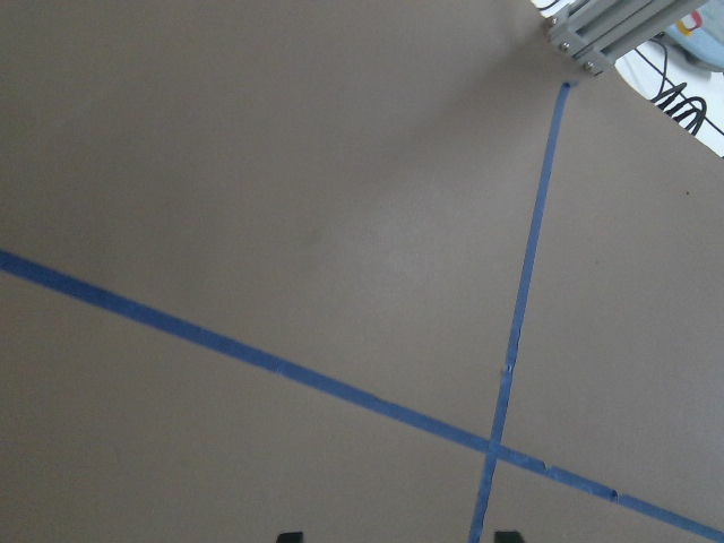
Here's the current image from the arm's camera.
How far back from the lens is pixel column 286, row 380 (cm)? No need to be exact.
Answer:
~31cm
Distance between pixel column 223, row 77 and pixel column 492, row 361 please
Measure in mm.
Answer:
~268mm
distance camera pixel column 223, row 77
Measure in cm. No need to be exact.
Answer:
~34cm
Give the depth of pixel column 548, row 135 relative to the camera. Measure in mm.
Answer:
~465mm
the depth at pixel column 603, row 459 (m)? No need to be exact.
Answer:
~0.41m
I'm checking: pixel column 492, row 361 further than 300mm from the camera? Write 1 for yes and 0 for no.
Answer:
1
